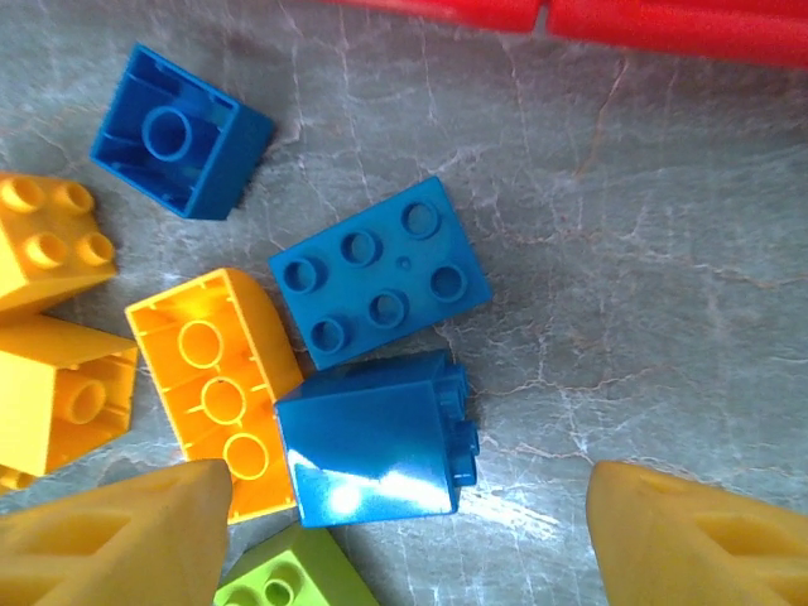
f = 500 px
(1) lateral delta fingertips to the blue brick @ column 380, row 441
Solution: 0.7 cm to the left
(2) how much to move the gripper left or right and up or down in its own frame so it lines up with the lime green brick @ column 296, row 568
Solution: 3.2 cm to the left; 5.4 cm down
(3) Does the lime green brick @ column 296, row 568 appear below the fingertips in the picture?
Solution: yes
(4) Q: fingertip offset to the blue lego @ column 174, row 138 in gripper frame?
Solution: 6.2 cm to the left; 5.4 cm up; 6.5 cm forward
